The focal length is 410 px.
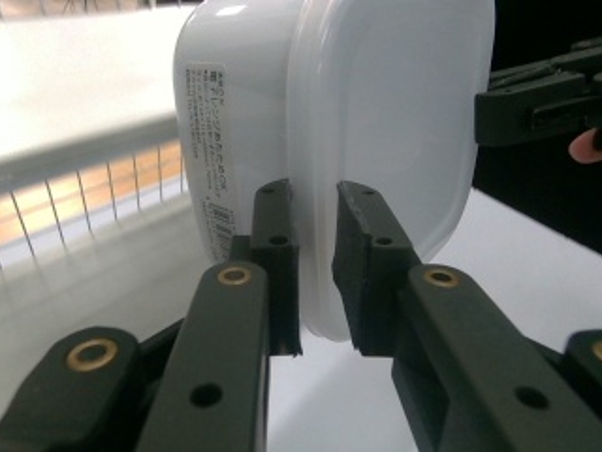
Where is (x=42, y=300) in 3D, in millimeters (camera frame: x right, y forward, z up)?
(-201, 309, -58)

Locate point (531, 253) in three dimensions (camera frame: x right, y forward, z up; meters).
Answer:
(0.272, 0.489, -0.032)

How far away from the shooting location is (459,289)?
7.2cm

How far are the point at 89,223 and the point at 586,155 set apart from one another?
1.309ft

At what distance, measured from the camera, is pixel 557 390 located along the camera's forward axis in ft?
0.17

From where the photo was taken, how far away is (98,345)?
6.0cm

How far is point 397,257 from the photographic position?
0.08m

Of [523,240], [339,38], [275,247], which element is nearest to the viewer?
[275,247]

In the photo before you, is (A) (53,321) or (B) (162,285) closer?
(A) (53,321)

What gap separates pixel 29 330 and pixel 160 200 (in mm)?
185

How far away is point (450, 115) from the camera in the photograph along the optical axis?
18.4 cm

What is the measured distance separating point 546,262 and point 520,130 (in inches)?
14.37

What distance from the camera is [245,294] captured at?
69 mm

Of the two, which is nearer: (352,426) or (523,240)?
(352,426)

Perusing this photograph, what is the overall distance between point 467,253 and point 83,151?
1.363 ft

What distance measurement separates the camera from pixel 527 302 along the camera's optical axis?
0.43 meters

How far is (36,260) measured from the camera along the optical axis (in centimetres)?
33.6
